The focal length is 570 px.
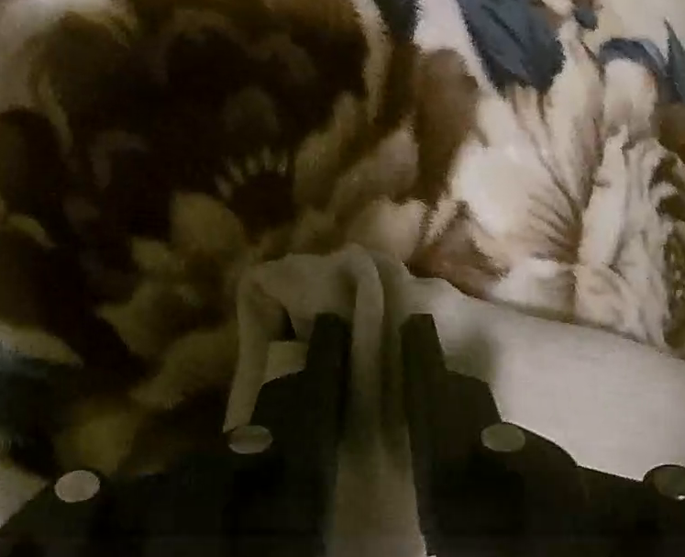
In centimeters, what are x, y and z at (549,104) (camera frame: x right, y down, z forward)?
(7.2, -5.9, 17.8)

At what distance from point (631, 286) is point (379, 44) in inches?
5.45

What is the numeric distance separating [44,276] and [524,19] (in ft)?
0.55

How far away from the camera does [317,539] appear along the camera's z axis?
74 mm

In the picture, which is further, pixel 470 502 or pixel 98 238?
pixel 98 238

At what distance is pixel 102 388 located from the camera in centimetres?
12.0

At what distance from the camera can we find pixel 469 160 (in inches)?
6.42

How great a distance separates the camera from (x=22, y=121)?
4.22 inches

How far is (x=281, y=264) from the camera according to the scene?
0.13 metres

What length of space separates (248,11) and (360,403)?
10.0cm

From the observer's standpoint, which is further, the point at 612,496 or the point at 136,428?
the point at 136,428

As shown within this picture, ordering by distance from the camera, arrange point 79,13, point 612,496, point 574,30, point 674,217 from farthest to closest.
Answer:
point 674,217 → point 574,30 → point 79,13 → point 612,496

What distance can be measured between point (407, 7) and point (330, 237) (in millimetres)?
72

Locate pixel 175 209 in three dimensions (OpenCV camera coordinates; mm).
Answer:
(-39, -15, 126)

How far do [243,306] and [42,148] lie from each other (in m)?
0.06

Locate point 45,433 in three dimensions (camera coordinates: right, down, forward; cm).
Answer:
(-6.9, 3.9, 11.5)

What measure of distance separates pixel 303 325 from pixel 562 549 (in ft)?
0.27

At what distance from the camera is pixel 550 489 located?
0.242 ft

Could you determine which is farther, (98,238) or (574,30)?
(574,30)

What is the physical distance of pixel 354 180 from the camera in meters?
0.15

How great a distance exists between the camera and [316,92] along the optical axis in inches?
5.47

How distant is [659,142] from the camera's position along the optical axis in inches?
8.28

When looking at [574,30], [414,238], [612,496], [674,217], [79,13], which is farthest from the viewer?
[674,217]
